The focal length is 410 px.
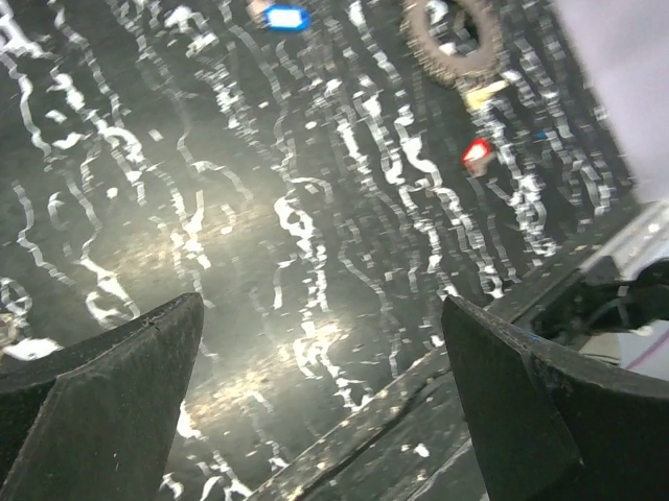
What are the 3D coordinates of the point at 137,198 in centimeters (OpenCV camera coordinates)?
(-14.8, -4.3, 31.9)

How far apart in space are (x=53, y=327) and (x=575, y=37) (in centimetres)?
78.9

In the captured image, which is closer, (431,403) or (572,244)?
(431,403)

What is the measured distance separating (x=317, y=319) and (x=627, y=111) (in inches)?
24.16

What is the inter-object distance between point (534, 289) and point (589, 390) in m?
0.486

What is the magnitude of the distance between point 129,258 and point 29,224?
6.8 centimetres

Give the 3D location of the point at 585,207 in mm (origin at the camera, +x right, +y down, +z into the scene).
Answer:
(368, -66, 576)

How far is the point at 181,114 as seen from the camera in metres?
0.345

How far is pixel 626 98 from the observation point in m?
0.625

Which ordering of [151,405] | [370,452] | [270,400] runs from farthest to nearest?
1. [370,452]
2. [270,400]
3. [151,405]

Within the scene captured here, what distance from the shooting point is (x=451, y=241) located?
452mm

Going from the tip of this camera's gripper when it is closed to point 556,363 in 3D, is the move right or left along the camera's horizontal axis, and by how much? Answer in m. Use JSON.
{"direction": "right", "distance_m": 0.049}

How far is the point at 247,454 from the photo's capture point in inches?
12.67

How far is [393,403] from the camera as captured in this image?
393mm

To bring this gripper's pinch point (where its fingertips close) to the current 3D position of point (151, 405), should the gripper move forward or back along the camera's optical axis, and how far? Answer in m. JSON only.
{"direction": "back", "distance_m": 0.043}

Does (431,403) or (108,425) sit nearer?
(108,425)

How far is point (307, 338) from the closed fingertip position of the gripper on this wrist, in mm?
219

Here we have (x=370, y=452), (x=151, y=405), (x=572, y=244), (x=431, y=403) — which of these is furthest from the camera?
(x=572, y=244)

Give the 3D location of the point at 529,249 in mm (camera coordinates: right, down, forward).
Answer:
(252, -5, 507)

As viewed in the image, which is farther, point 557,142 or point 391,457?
point 557,142

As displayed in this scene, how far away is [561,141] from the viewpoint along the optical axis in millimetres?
577

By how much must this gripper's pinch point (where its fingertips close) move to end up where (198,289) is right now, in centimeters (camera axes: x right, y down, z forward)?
(-10.1, 1.0, 17.8)

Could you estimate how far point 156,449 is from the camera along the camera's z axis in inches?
4.31

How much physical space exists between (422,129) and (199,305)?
1.262 feet

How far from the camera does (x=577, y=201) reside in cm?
56.9

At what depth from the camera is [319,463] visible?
0.350 m

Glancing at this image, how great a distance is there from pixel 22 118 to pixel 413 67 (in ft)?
1.269
